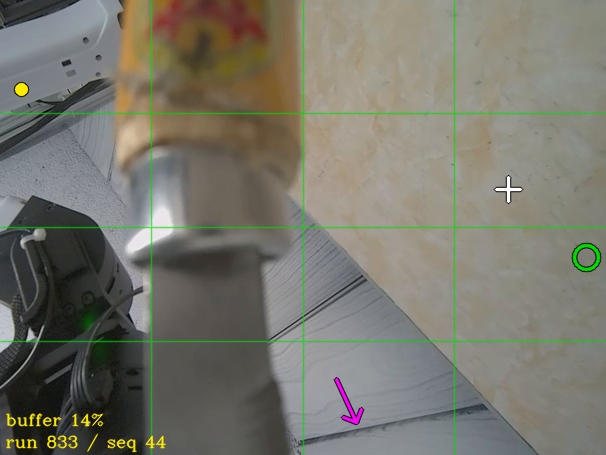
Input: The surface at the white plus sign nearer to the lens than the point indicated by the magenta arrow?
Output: yes
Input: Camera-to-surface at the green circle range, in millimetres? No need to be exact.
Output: approx. 302mm
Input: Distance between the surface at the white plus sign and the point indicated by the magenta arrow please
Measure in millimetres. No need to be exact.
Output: approx. 338mm
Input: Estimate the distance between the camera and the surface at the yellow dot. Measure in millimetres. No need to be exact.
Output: approx. 249mm
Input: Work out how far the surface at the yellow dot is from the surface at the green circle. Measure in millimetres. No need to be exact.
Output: approx. 467mm
